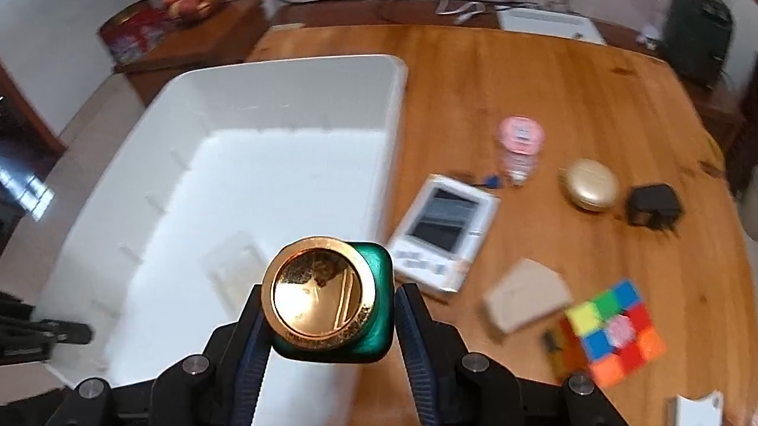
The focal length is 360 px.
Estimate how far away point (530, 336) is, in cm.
22.2
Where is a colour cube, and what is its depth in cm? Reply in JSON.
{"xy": [607, 335], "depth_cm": 16.0}
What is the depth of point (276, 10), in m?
1.34
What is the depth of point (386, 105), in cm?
33.5
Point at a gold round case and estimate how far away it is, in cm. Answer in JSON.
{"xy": [319, 289], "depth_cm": 9.5}
